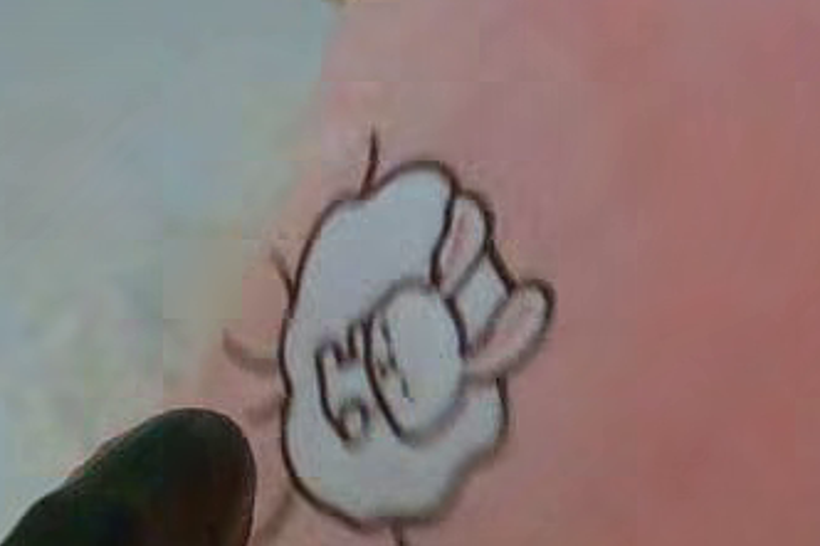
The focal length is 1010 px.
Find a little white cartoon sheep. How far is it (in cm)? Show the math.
Location: (393, 347)
Edge pixels: (334, 514), (466, 189)
Span in pixels = sqrt((466 - 334)**2 + (514 - 189)**2) = 351 px
Real span ~ 8.1 cm
Depth = focal length * real span / span in pixels = 1010 * 8.1 / 351 = 23.3 cm
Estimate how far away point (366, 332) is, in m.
0.226
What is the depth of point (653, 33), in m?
0.234
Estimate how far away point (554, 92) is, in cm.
23.7
